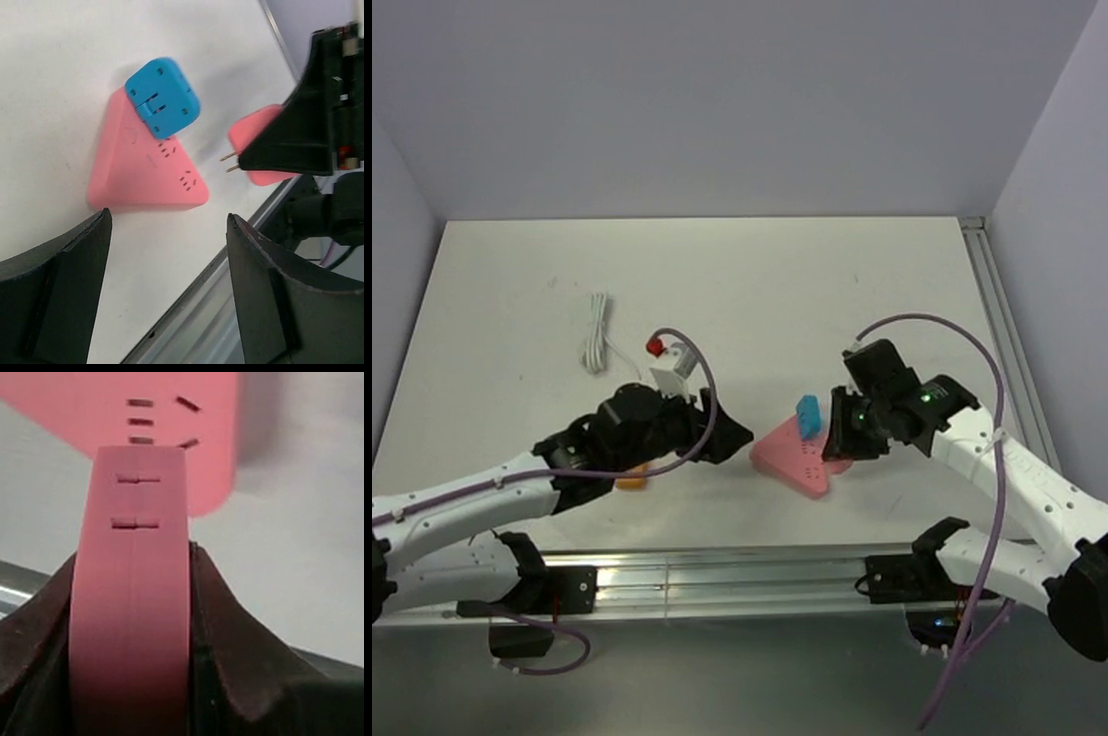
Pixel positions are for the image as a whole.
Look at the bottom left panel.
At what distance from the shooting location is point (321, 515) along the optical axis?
0.241 metres

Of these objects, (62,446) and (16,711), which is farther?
(62,446)

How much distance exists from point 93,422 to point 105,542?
114 millimetres

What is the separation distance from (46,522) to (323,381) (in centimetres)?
13.4

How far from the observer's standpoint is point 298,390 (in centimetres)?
21.6

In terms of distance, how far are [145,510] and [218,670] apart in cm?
3.1

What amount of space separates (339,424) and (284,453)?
2.2cm

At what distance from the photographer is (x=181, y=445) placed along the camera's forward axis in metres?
0.204

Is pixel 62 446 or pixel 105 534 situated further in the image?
pixel 62 446

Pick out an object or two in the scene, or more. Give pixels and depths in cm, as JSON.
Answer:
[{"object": "pink plug", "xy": [136, 506], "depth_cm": 10.6}]

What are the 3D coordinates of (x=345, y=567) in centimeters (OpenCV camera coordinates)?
(6.0, 0.4, 25.1)

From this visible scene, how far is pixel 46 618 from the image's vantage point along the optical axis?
10.3cm

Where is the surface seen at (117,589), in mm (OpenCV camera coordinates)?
(-9, 5, 92)

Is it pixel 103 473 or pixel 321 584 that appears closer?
pixel 103 473

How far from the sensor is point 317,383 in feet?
0.698

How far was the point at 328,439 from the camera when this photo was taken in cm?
22.3

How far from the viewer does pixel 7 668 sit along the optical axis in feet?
0.276

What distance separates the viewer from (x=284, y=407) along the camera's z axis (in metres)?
0.221
